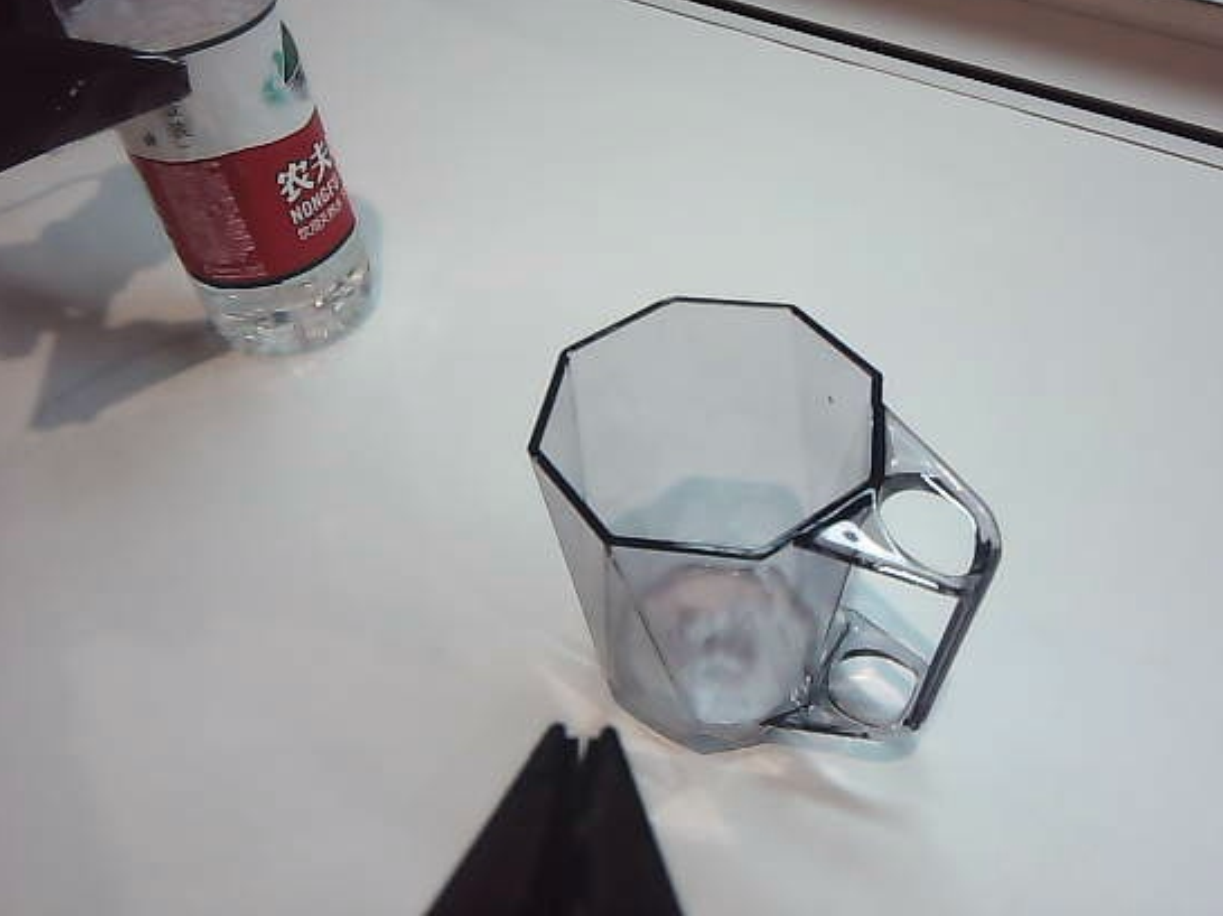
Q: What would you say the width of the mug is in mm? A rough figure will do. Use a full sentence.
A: The width across the mug works out to 88 mm.
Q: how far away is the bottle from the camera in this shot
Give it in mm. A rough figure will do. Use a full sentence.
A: Looking through the camera, the bottle is about 341 mm away.
